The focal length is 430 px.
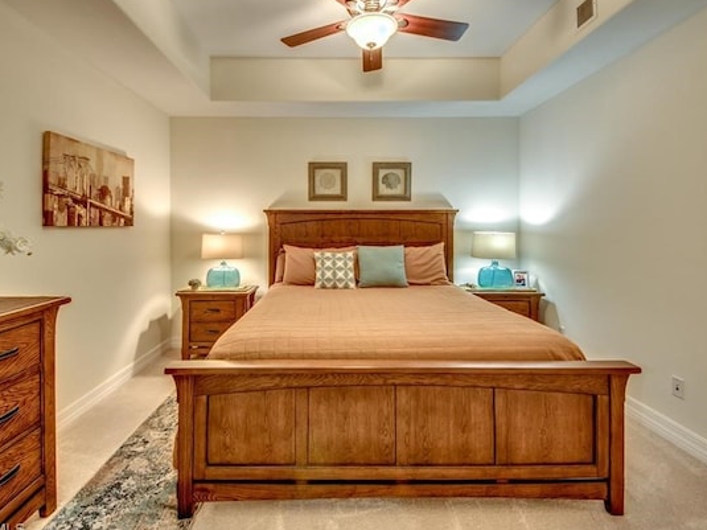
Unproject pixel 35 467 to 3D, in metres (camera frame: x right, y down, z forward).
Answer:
(-1.28, 0.81, 1.73)

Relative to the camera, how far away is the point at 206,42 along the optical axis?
3.40 meters

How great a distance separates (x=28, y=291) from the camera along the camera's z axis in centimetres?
235

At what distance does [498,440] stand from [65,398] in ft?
8.37

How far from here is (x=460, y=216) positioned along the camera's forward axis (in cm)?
437

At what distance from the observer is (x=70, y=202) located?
268 centimetres

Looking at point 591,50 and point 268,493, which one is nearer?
point 268,493

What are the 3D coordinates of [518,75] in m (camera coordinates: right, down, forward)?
(1.33, -1.52, 3.42)

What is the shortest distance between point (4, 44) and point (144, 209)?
1.72m

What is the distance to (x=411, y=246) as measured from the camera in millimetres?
4206

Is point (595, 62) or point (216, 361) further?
point (595, 62)

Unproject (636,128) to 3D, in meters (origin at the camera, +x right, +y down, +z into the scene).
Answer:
(1.80, -0.87, 2.70)

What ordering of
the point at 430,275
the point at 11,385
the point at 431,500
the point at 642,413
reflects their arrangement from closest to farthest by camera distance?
the point at 11,385
the point at 431,500
the point at 642,413
the point at 430,275

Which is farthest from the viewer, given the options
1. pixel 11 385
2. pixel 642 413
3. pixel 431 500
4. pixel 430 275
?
pixel 430 275

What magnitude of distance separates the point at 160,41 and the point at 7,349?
2.03m

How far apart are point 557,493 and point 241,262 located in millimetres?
3412

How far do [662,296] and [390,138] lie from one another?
2.75 meters

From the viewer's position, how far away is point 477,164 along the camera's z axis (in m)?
4.36

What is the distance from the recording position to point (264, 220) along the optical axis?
4.33 meters

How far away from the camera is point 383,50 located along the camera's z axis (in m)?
3.58

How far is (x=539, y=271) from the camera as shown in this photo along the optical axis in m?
4.07

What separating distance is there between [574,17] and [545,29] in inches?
14.1

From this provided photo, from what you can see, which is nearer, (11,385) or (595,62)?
(11,385)
